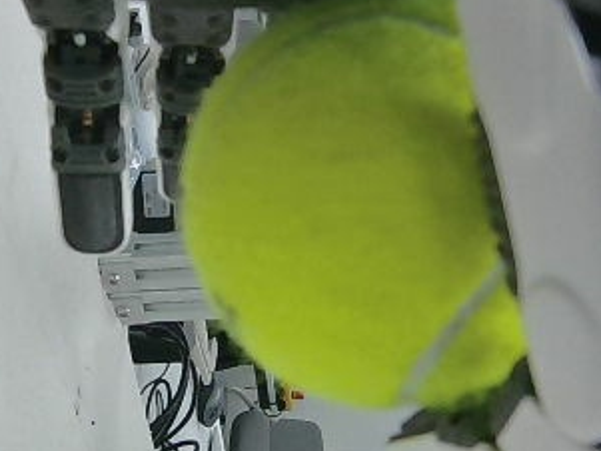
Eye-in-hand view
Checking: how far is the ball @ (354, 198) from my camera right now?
10.8 centimetres
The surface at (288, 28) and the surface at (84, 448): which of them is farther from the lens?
the surface at (84, 448)
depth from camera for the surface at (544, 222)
8.8 centimetres
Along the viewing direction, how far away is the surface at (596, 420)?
9.1 centimetres
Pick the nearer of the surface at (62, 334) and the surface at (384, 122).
the surface at (384, 122)
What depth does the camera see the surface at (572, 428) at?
9.4 centimetres
